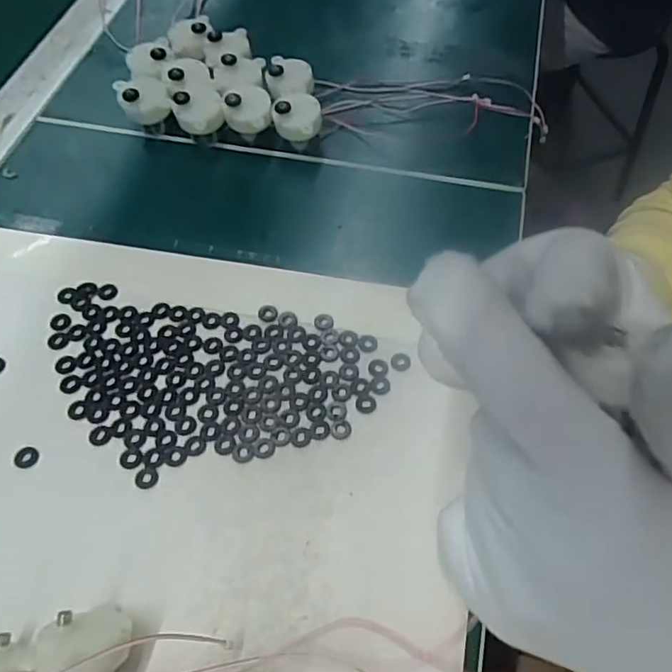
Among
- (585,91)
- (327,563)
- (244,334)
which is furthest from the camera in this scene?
(585,91)

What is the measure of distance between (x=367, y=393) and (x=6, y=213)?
10.26 inches

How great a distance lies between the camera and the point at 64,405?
0.292 metres

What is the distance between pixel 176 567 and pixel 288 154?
0.883 feet

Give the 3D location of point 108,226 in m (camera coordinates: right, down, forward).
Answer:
(-0.139, -0.067, 0.356)

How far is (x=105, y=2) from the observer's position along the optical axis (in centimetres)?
47.8

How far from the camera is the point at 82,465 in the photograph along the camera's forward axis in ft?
0.900

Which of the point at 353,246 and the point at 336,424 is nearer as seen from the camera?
the point at 336,424

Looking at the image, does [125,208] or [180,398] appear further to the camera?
[125,208]

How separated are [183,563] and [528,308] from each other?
195mm

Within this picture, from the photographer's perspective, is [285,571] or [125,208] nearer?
[285,571]

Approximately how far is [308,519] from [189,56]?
13.14 inches

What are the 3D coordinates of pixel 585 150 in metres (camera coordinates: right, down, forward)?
(0.673, -0.494, 1.370)

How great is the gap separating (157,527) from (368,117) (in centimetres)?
30.9

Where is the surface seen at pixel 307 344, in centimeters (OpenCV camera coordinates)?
(-1.4, 0.6, 29.8)

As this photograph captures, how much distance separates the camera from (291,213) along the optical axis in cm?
35.8

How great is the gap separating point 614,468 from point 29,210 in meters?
0.371

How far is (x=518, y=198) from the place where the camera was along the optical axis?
34.8 centimetres

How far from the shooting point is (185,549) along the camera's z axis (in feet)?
0.815

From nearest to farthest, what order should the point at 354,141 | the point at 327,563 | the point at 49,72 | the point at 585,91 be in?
1. the point at 327,563
2. the point at 354,141
3. the point at 49,72
4. the point at 585,91

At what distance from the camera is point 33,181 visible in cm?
38.1

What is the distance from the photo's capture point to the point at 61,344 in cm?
31.2

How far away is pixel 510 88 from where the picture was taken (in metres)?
0.394
